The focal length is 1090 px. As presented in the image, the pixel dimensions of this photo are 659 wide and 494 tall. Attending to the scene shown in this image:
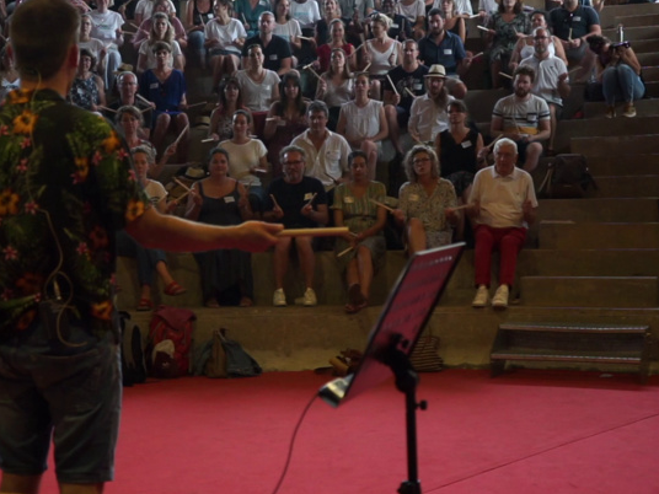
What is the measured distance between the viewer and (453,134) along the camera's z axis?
9.56 m

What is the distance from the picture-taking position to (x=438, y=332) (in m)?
8.08

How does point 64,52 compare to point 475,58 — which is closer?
point 64,52

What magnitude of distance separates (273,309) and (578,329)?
2.21 meters

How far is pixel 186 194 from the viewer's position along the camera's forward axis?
28.7ft

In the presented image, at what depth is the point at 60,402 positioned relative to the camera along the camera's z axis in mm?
2354

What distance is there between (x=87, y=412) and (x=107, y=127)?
2.03 ft

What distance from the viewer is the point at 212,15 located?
13.6 metres

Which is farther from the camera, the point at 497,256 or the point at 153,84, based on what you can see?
the point at 153,84

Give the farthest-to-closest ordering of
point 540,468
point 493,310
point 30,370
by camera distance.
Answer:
point 493,310
point 540,468
point 30,370

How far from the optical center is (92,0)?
1315 centimetres

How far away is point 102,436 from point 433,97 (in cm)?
825

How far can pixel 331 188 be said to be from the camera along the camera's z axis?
937cm

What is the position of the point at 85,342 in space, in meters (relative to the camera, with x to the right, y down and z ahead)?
(-0.52, 0.20, 2.33)

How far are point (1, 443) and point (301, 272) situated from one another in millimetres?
6194

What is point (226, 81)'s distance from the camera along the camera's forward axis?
10898mm

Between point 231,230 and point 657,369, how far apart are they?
5712 millimetres

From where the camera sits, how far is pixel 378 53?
1145 centimetres

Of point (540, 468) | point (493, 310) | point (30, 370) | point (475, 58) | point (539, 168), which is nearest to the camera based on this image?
point (30, 370)

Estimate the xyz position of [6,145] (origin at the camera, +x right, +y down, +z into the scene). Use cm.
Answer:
(-69, -22, 232)

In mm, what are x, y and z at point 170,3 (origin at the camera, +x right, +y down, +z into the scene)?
(-1832, -2810, 12514)

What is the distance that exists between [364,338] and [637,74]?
4.55 m

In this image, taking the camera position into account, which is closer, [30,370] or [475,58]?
[30,370]
